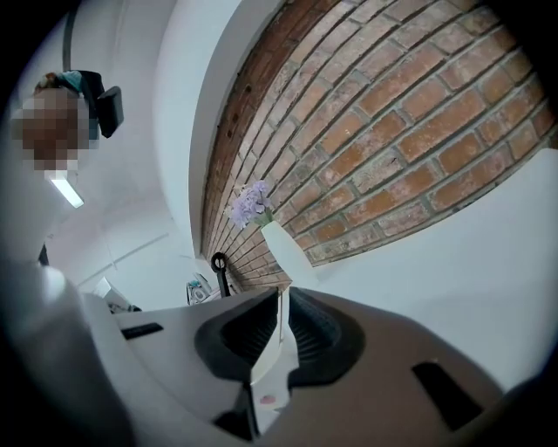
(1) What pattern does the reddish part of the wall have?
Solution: It has rows of reddish-brown bricks separated by grey mortar lines.
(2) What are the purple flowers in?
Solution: A white vase
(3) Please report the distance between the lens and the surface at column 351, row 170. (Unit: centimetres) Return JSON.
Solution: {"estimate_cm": 27.2}
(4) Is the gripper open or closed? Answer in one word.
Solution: Closed
